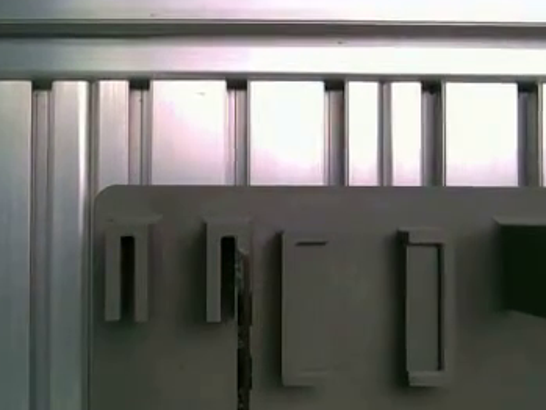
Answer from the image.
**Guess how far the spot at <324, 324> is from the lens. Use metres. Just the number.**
0.237

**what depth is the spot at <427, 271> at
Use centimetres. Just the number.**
24.1

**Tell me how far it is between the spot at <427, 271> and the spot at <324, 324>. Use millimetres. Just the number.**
43

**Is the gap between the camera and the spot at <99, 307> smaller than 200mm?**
No

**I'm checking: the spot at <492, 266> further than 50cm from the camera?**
No

